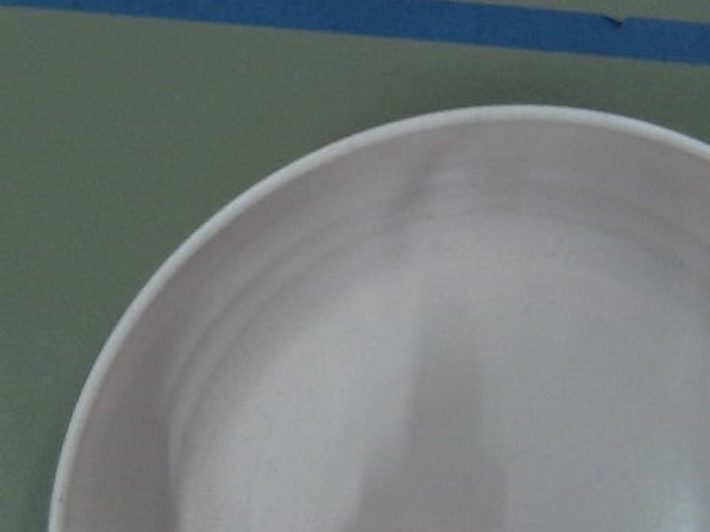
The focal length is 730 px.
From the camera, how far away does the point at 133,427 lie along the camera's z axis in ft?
0.545

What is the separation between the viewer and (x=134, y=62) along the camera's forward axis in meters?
0.181

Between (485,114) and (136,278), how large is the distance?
0.309ft

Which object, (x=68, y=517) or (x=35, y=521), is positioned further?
(x=35, y=521)

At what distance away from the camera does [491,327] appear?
0.573 ft

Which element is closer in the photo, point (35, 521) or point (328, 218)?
point (328, 218)

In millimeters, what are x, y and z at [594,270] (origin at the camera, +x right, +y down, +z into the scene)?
(57, 1, 172)

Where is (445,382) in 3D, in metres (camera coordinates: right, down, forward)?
(0.022, 0.028, 0.176)

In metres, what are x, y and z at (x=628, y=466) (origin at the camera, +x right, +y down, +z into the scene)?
(0.066, 0.049, 0.175)

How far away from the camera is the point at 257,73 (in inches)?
7.10

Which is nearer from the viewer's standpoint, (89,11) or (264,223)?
(264,223)

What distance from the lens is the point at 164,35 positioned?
180 mm

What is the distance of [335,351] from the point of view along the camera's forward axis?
0.175m

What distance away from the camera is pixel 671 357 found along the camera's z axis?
17.3cm

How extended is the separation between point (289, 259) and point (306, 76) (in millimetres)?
47

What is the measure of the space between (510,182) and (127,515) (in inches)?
4.57

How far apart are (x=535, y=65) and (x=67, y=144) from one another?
11.6 centimetres

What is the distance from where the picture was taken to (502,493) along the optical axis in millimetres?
176

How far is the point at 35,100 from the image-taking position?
0.597 ft

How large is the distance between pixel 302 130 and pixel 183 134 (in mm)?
29

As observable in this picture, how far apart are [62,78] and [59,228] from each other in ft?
0.119
